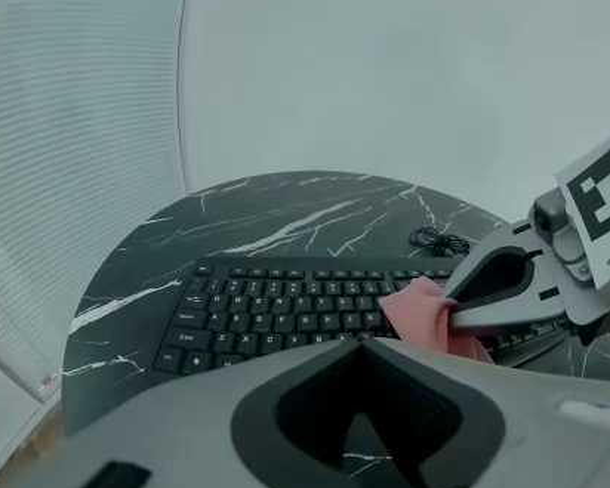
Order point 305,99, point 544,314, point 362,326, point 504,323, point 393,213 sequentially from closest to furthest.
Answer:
point 544,314
point 504,323
point 362,326
point 393,213
point 305,99

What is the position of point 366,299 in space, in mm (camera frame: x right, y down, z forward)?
(57, 54, 207)

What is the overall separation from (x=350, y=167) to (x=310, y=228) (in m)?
0.555

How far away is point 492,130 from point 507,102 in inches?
4.72

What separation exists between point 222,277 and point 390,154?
0.737 meters

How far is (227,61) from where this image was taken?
0.738 m

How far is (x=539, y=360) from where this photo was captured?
5.46 inches

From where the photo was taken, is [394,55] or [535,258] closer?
[535,258]

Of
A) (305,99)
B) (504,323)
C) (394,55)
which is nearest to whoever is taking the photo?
(504,323)

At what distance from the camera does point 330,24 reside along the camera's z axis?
57.3cm

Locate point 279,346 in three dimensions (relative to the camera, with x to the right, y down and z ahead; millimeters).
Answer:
(-22, 80, 172)

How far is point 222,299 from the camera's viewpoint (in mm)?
207

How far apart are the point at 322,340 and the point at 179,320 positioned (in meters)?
0.122

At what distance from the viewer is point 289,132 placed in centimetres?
83.3

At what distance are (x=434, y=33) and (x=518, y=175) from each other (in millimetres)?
623

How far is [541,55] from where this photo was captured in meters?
0.330

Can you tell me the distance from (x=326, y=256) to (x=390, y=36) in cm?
78.8

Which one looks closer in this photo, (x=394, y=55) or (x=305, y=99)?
(x=394, y=55)

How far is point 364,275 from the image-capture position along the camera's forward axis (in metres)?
0.232

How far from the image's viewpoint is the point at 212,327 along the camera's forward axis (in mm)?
184

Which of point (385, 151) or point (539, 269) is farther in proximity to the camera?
point (385, 151)

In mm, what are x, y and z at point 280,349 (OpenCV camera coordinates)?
(-21, 81, 170)

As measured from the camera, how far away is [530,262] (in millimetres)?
110
